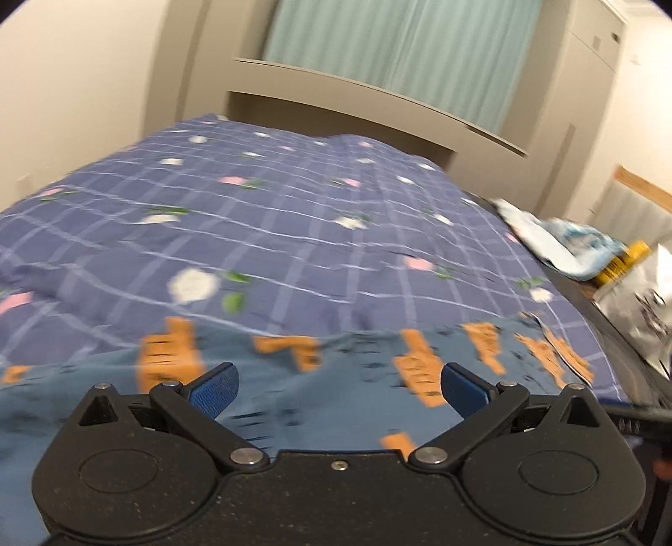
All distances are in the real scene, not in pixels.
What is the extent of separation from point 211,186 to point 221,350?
0.37m

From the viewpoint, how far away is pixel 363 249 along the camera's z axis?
16.98 inches

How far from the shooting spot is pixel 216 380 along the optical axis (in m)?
0.12

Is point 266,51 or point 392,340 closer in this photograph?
point 392,340

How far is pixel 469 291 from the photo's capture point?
15.57 inches

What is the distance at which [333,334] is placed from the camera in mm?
281

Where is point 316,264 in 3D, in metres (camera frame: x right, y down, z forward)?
(-0.029, -0.030, 0.371)

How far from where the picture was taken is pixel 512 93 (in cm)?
176.5

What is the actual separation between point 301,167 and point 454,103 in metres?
1.78

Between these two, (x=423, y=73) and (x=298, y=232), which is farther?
(x=423, y=73)

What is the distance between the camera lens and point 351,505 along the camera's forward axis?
0.153 ft

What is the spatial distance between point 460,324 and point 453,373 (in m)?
0.21

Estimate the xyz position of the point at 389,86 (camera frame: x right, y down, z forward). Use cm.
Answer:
(33.8, -139.4, 181.4)

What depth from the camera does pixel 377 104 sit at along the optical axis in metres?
1.51

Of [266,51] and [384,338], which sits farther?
[266,51]

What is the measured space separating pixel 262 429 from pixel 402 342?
14.1 centimetres

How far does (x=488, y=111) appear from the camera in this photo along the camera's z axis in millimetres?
1872
